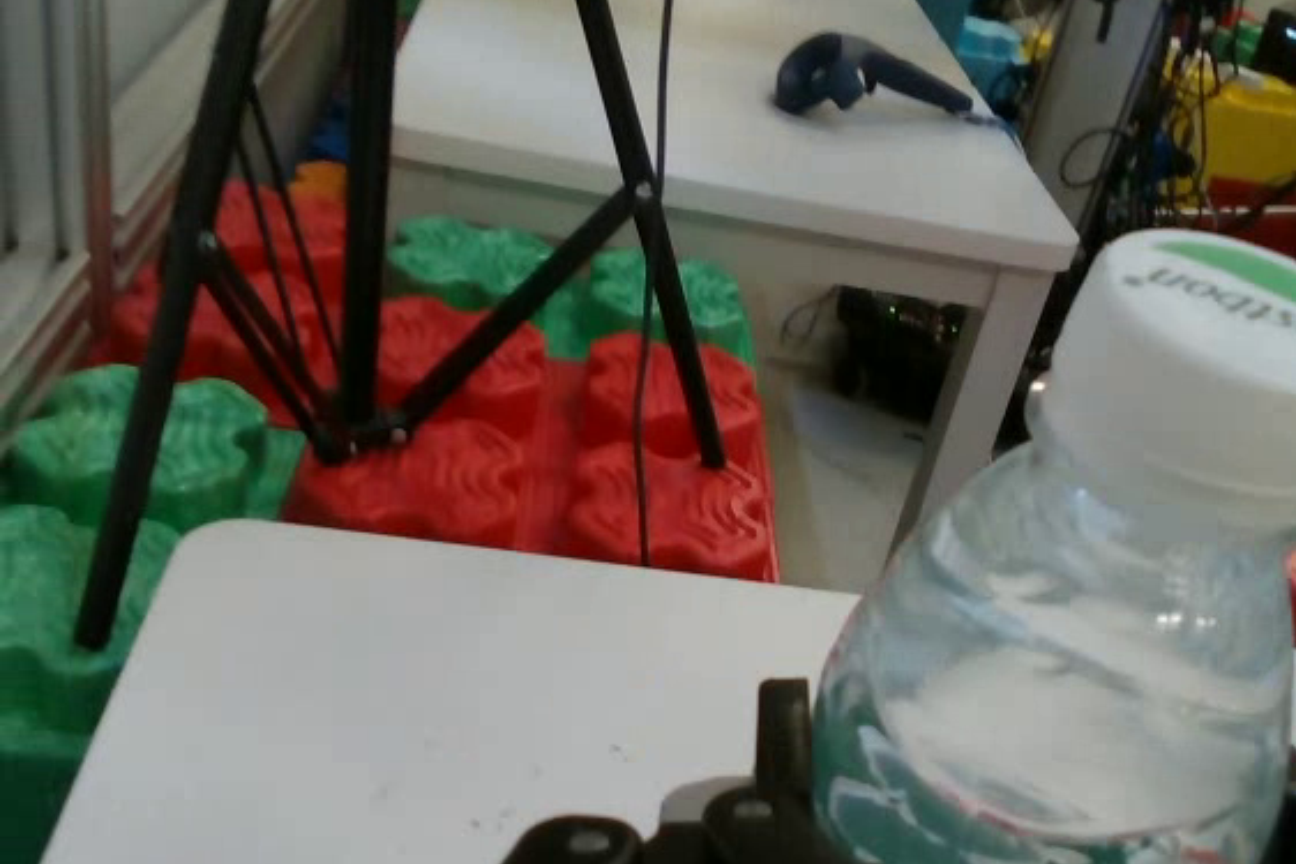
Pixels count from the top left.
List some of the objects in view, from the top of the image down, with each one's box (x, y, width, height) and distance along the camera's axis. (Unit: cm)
- red plastic block: [217, 180, 129, 131]; 106.7 cm
- green plastic block: [387, 217, 164, 94]; 105.3 cm
- green plastic block: [583, 249, 173, 117]; 107.6 cm
- red plastic block: [380, 297, 167, 143]; 94.3 cm
- red plastic block: [583, 334, 178, 136]; 96.6 cm
- green plastic block: [9, 366, 259, 166]; 79.6 cm
- red plastic block: [284, 419, 242, 129]; 81.4 cm
- green plastic block: [244, 429, 63, 92]; 86.6 cm
- red plastic block: [567, 442, 203, 139]; 82.9 cm
- green plastic block: [0, 505, 178, 230]; 64.1 cm

